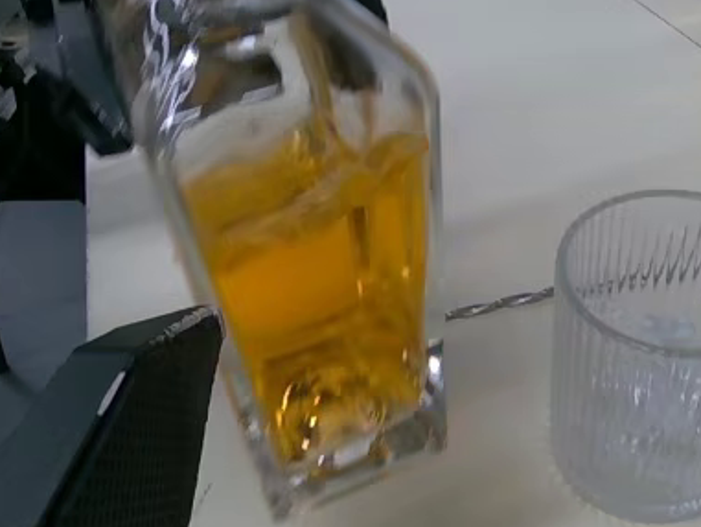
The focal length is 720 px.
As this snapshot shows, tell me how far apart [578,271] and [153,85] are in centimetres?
13.9

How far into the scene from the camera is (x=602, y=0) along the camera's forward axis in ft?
1.655

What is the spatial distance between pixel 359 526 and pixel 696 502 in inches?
4.54

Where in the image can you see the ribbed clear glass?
(661, 354)

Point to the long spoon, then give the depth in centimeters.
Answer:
[510, 303], 31.7 centimeters

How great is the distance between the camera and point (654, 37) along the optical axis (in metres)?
0.459

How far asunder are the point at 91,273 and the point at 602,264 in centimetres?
25.4

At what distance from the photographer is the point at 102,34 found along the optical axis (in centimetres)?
17.6

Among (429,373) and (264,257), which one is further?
(429,373)

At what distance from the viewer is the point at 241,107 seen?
13.5 centimetres

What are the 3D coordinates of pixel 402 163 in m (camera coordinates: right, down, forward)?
(0.010, -0.020, 0.143)

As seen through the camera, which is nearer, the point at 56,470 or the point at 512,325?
the point at 56,470

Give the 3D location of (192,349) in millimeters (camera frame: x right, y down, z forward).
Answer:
(-20, 11, 92)

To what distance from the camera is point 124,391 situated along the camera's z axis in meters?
0.070

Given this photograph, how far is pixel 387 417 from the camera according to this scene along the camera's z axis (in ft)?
0.598

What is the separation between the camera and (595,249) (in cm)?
22.5

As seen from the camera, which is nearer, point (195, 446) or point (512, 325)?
point (195, 446)

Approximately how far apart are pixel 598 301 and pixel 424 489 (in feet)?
0.306

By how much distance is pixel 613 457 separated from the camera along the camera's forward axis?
22.3 cm
